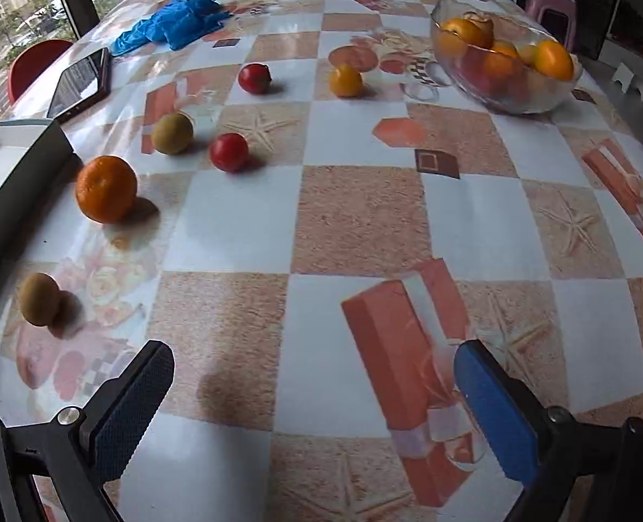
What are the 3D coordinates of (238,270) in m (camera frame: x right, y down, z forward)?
(-0.037, 0.004, 0.148)

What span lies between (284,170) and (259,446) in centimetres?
13.7

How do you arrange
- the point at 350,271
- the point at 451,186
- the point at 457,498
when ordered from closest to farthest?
the point at 457,498 < the point at 350,271 < the point at 451,186

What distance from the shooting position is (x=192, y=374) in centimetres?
12.5

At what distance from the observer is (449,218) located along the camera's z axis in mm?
157

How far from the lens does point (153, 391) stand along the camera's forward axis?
9.3cm

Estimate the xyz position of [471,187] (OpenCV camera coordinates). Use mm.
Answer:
(82, -40, 167)

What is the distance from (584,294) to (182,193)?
0.736 ft

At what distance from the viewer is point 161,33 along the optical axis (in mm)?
286

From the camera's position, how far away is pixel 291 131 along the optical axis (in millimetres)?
193

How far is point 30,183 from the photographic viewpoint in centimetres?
17.4

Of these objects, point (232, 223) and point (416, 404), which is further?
point (232, 223)

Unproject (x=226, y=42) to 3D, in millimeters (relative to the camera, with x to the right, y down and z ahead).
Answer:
(-95, -220, 275)

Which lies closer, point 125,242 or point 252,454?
point 252,454

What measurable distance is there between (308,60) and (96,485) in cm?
29.2

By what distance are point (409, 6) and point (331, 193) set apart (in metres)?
0.341

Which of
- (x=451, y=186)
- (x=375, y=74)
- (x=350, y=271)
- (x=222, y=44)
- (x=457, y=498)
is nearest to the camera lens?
(x=457, y=498)

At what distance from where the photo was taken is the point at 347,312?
0.447ft

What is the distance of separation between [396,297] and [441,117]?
0.441ft

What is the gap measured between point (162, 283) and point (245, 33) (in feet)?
0.928

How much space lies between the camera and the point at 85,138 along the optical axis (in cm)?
21.5

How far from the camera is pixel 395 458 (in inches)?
4.20

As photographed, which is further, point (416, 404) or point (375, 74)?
point (375, 74)
